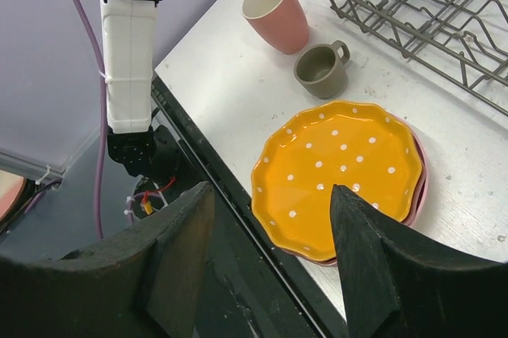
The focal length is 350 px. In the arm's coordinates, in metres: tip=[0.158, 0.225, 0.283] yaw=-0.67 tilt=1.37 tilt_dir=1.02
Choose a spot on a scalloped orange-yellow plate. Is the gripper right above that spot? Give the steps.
Scalloped orange-yellow plate: at (343, 143)
Where the gripper would land: (407, 269)
Offset right in the picture ≈ -0.043 m
Offset up in the picture ≈ 0.142 m
Picture right, in the arm's axes = (cos(yaw), sin(yaw)) = (cos(-0.67), sin(-0.67)) = (0.784, -0.621)
Picture up, in the arm's axes = (-sin(yaw), cos(yaw)) = (0.621, 0.784)
Move = offset right × picture right + offset up × picture up = -0.043 × (0.784, -0.621) + 0.142 × (0.621, 0.784) = (0.054, 0.138) m
Target = tip + move = (0.158, 0.225) + (0.054, 0.138) = (0.212, 0.363) m
Distance to move = √(0.054² + 0.138²) = 0.148 m
Lined up (within 0.02 m)? 0.148 ≥ 0.02, so no
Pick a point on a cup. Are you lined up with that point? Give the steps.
Cup: at (274, 15)
Where the gripper would land: (407, 269)
Offset right in the picture ≈ -0.111 m
Offset up in the picture ≈ 0.342 m
Picture right, in the arm's axes = (cos(yaw), sin(yaw)) = (cos(-0.67), sin(-0.67)) = (0.784, -0.621)
Picture up, in the arm's axes = (-sin(yaw), cos(yaw)) = (0.621, 0.784)
Move = offset right × picture right + offset up × picture up = -0.111 × (0.784, -0.621) + 0.342 × (0.621, 0.784) = (0.125, 0.337) m
Target = tip + move = (0.158, 0.225) + (0.125, 0.337) = (0.283, 0.562) m
Distance to move = √(0.125² + 0.337²) = 0.359 m
Lined up (within 0.02 m)? 0.359 ≥ 0.02, so no
